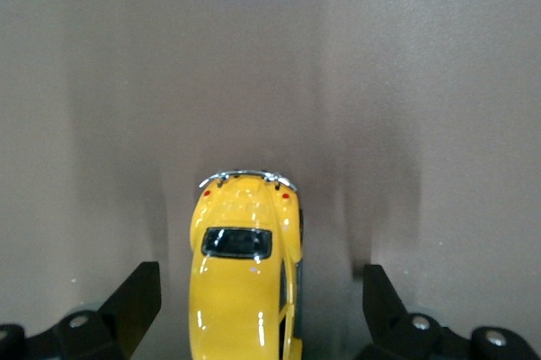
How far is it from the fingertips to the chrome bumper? The distance from the fingertips to the chrome bumper is 51 millimetres.
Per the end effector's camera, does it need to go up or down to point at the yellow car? The gripper, to aim squarely at the yellow car, must move in the image up.
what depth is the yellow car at In camera coordinates, the yellow car has a depth of 130 millimetres.
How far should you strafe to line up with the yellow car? Compared with the fingertips, the yellow car sits off to the side by 5 millimetres to the left.
